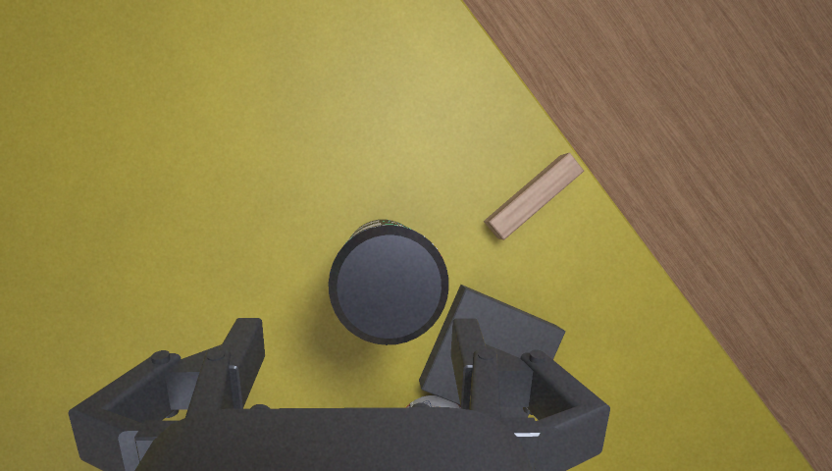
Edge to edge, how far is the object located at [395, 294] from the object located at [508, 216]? 5 cm
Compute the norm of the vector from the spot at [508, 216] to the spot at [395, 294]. 14 cm
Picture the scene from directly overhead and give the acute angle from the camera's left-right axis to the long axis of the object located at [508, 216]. 40 deg
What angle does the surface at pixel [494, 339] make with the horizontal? 0 deg
